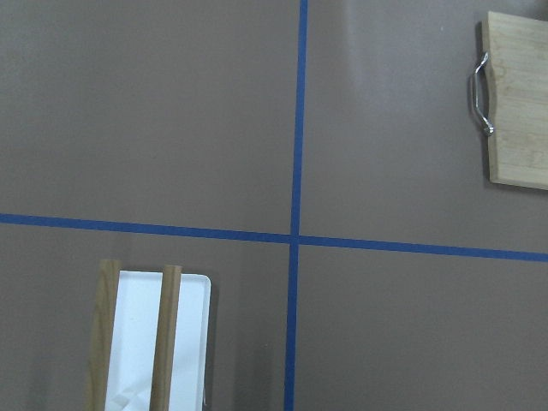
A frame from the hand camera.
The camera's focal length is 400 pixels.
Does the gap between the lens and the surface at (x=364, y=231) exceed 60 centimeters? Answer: No
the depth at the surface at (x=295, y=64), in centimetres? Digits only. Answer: 49.8
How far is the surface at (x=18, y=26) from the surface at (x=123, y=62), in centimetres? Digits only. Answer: 13.3
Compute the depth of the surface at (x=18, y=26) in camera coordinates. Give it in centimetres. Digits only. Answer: 47.2
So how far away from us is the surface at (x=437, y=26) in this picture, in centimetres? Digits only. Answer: 53.2
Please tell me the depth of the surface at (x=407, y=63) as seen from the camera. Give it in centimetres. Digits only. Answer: 51.4
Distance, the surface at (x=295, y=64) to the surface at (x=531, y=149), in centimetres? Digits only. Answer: 30.8
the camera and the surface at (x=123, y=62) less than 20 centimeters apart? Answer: No
